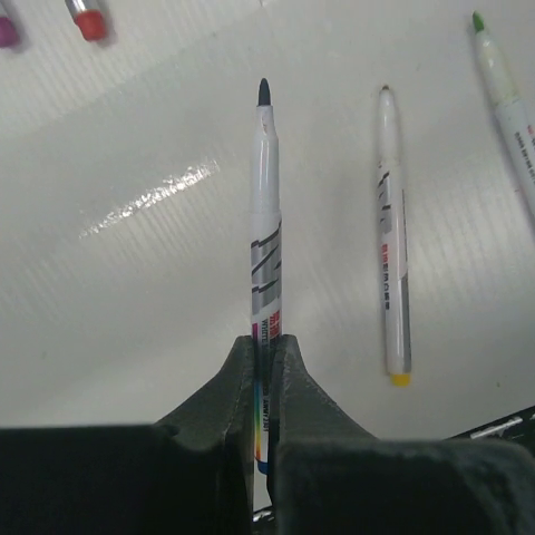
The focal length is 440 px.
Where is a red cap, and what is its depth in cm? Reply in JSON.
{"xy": [90, 21], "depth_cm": 16.0}
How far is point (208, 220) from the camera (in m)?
0.188
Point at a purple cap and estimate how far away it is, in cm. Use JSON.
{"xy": [1, 30], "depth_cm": 16.2}
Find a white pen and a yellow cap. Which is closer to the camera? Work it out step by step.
White pen: pixel (390, 178), depth ≈ 17.8 cm
Yellow cap: pixel (400, 379), depth ≈ 20.3 cm
Comparison: 17.8 < 20.3
Closer to the camera: white pen
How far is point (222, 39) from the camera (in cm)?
16.8
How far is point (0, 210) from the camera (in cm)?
18.9
